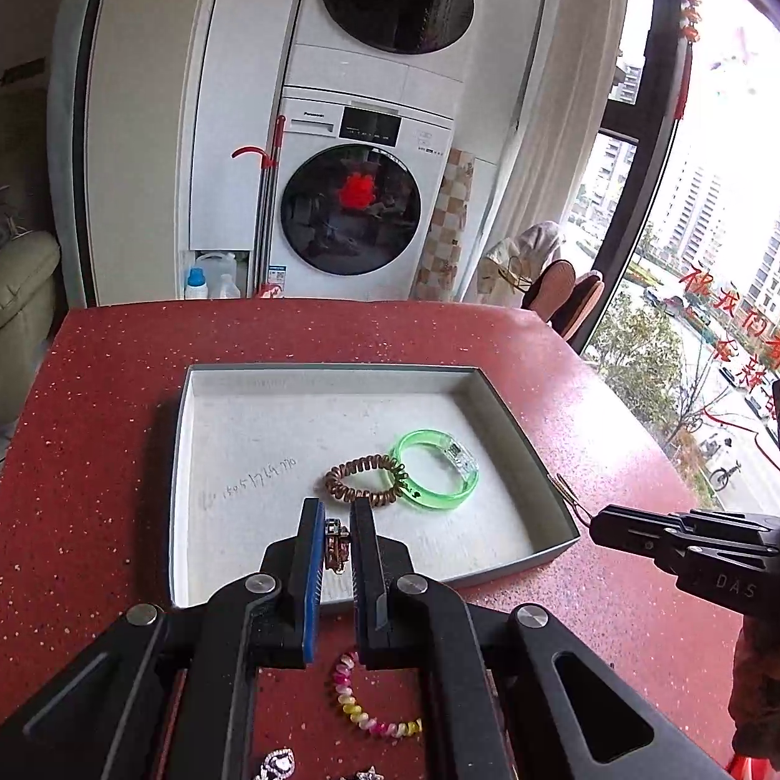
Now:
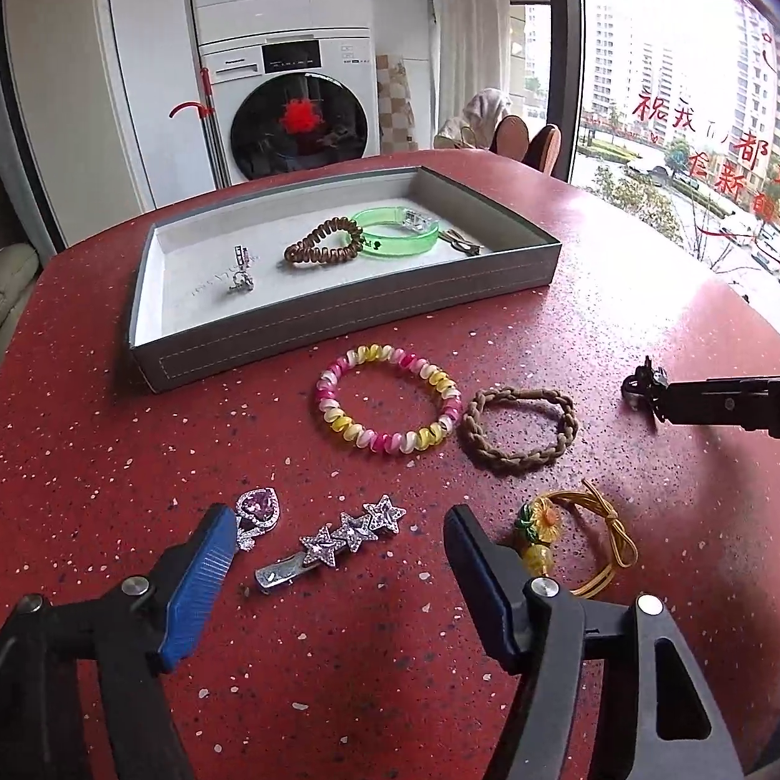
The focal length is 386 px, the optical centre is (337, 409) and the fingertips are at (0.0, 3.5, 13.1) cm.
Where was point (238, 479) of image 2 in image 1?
[262, 733]
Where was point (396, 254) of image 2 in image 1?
[432, 506]
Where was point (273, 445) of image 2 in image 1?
[293, 710]
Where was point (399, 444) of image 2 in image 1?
[391, 732]
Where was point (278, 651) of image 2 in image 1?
out of view
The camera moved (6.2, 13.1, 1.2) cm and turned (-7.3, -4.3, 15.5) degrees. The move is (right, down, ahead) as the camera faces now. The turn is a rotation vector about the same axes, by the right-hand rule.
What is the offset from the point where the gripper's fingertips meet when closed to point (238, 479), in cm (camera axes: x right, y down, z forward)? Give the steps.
Match in image 1: (262, 733)
Lens distortion: too large to triangulate
Depth by eye ≈ 16.7 cm
Right of the camera ≈ -4.5 cm
Down from the camera ≈ 3.1 cm
From the fingertips = (right, down, depth) - fingertips = (-4.5, 3.1, 16.7) - (0.0, 3.5, 13.1) = (-4.5, -0.4, 3.6) cm
Would closing now pinch that exact spot? no
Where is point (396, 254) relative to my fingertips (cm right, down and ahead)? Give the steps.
Match in image 1: (432, 506)
Lens distortion: too large to triangulate
Depth by eye ≈ 27.4 cm
Right of the camera ≈ 4.4 cm
Down from the camera ≈ -11.8 cm
From the fingertips = (right, down, depth) - fingertips = (4.4, -11.8, 27.4) - (0.0, 3.5, 13.1) = (4.4, -15.3, 14.3) cm
Would closing now pinch that exact spot? no
